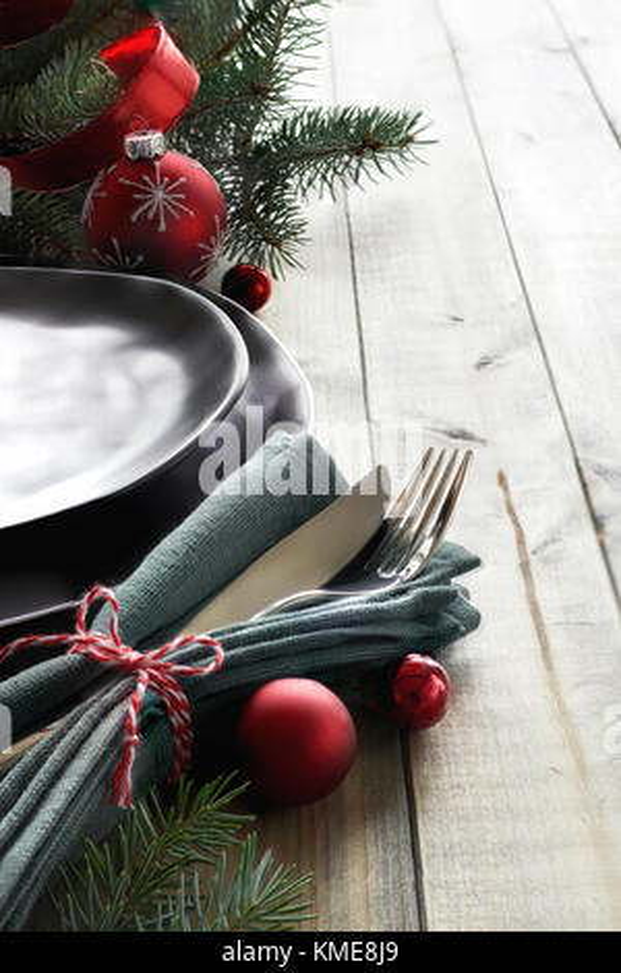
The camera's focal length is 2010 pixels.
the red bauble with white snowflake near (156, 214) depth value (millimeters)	1145
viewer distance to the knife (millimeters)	897
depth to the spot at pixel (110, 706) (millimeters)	802
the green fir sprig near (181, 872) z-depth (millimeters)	792
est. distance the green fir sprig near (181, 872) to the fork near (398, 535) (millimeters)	199
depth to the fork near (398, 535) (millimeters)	911
